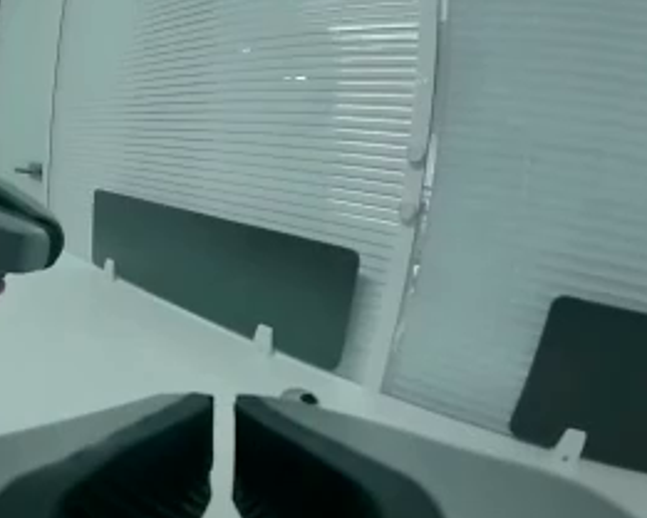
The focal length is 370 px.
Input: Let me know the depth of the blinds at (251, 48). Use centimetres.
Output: 68.3 centimetres
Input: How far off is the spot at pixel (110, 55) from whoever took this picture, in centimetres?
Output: 85.4 centimetres
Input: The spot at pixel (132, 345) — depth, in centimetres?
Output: 66.2 centimetres
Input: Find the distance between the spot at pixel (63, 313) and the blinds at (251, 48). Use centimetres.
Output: 71.4 centimetres
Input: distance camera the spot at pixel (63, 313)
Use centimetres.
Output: 69.9 centimetres
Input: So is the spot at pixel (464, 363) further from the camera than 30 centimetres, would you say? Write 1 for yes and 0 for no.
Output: 1
